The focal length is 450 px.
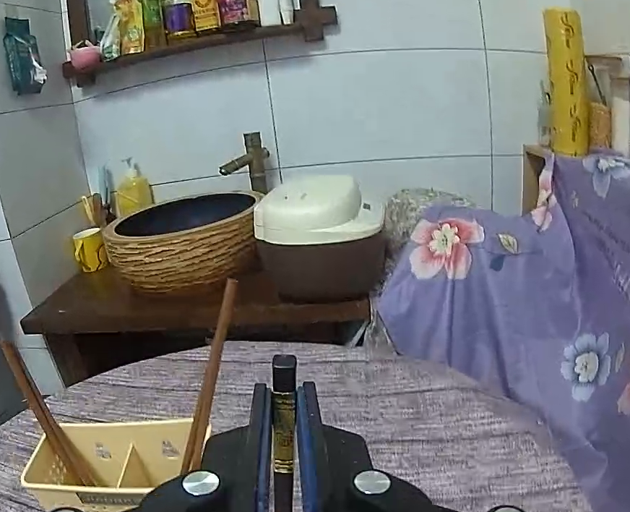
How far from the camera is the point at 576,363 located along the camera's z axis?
2.522 feet

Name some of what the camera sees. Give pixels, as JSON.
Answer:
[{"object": "black chopstick", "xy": [283, 395]}, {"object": "basket", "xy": [94, 479]}]

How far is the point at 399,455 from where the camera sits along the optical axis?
1.442 ft

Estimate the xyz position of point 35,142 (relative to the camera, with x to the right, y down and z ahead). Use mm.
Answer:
(-724, -312, 970)

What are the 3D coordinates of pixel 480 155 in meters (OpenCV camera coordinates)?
(0.469, -0.285, 1.174)

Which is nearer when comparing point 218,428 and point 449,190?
point 218,428

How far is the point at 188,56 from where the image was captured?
110.6 cm

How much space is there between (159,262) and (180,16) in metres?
0.65

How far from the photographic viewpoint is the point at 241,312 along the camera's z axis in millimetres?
832

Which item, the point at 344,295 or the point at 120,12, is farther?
the point at 120,12

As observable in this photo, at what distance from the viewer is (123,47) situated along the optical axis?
101.4 centimetres

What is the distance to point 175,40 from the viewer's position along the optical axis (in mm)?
1013

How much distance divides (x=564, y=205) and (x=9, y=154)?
1.32 m

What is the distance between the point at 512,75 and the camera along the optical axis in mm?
1088

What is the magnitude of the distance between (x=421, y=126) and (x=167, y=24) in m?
0.73

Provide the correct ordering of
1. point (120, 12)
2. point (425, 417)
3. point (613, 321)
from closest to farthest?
point (425, 417), point (613, 321), point (120, 12)

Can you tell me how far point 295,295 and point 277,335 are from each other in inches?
3.73

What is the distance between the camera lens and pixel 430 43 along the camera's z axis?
107.3 cm
